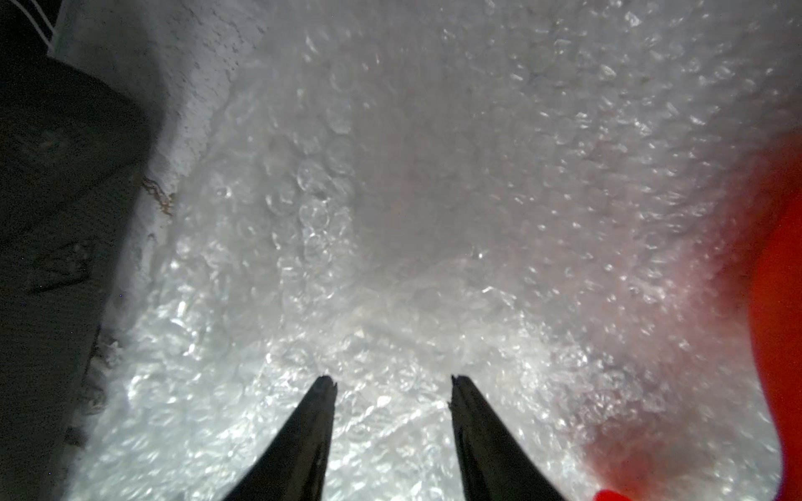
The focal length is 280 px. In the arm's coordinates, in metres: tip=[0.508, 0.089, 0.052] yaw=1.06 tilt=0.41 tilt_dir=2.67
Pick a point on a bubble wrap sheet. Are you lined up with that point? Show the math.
Bubble wrap sheet: at (469, 193)
Spot straight below the gripper: (397, 349)
Offset right in the picture ≈ 0.031 m
Offset up in the picture ≈ 0.067 m
Picture right, in the arm's axes = (cos(yaw), sin(yaw)) = (cos(1.06), sin(1.06)) = (0.489, 0.872)
Picture up, in the arm's axes = (-sin(yaw), cos(yaw)) = (-0.872, 0.489)
Move = offset right * picture right + offset up * picture up = 0.031 * (0.489, 0.872) + 0.067 * (-0.872, 0.489) = (-0.043, 0.060) m
Target = tip + move = (0.508, 0.089) + (-0.043, 0.060) = (0.465, 0.149) m
Distance to move = sqrt((-0.043)^2 + 0.060^2) = 0.074 m
Lined up (within 0.02 m)? 0.074 >= 0.02, so no
